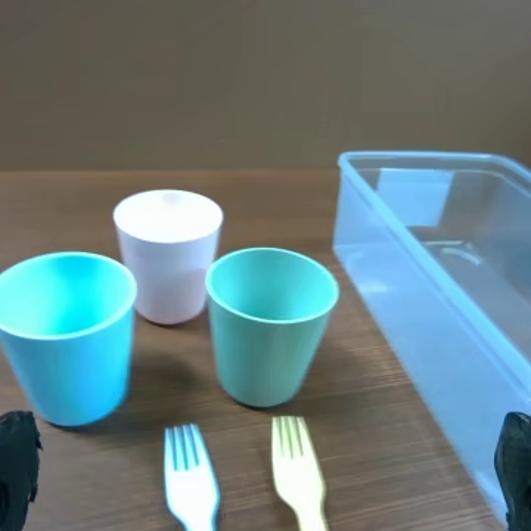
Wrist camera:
1. how far left right up down to get on the fork at pixel (295, 471)
Give it in inches.
Move 0.6 inches to the right and 6.0 inches down to align with the fork at pixel (295, 471).
2. Sideways adjustment for the green cup at pixel (273, 289)? Give it in inches.
0.1 inches to the right, approximately.
3. How far must the end effector move forward until its tips are level with the fork at pixel (295, 471)? Give it in inches.
Estimated 4.8 inches.
